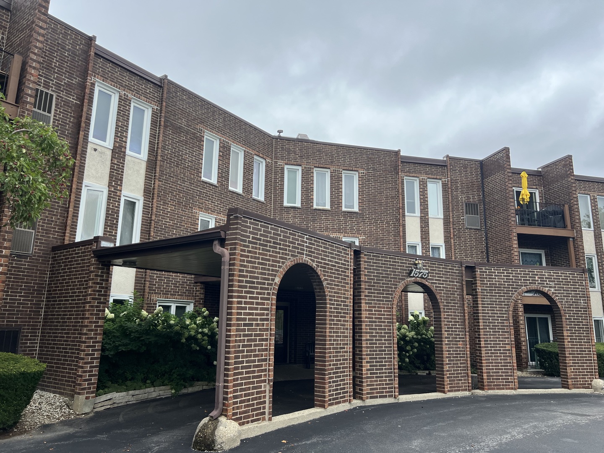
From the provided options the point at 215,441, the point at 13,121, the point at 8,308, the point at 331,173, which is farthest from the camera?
the point at 331,173

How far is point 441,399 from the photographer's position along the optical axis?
12.0 metres

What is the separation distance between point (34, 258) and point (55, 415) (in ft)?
12.2

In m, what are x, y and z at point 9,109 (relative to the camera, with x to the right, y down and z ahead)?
(-6.01, -2.41, 9.46)

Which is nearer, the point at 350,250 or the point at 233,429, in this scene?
the point at 233,429

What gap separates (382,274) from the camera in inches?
459

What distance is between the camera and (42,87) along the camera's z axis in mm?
11695

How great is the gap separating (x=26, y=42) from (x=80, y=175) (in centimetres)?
333

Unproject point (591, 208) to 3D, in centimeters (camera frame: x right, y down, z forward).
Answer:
(1399, -88, 2228)

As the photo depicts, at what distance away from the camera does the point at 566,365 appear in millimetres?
13992

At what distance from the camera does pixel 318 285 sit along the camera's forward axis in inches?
393

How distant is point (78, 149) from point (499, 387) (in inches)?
525

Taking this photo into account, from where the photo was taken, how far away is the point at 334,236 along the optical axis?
19.2 metres

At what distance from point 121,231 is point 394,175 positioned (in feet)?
39.0

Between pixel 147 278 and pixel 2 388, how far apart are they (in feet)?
19.8

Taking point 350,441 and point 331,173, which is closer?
point 350,441

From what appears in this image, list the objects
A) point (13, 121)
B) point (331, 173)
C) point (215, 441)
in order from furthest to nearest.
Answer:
1. point (331, 173)
2. point (13, 121)
3. point (215, 441)

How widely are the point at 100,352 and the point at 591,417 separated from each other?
10.7 metres

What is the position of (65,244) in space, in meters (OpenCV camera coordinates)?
(-5.53, 0.43, 10.76)

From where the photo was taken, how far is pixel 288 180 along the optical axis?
1925 cm

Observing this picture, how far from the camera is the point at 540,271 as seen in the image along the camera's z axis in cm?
1430

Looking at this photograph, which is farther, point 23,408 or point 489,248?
point 489,248

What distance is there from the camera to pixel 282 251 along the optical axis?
8.98 m
